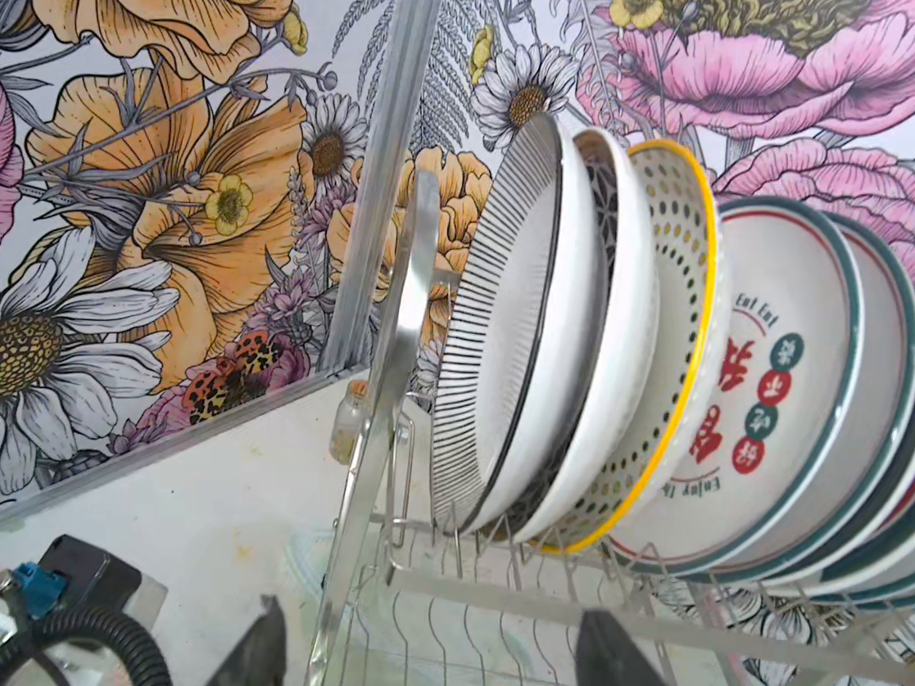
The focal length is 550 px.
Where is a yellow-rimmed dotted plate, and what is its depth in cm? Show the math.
Location: (690, 263)
Edge pixels: (610, 530), (696, 162)
Size in pixels = √((696 - 610)² + (530 - 162)²) = 378 px
Real size ≈ 14.4 cm
Depth = focal length · real size / size in pixels = 550 · 14.4 / 378 = 21.0 cm
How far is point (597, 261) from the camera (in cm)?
21.2
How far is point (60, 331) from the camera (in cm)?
51.1
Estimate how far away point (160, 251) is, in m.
0.553
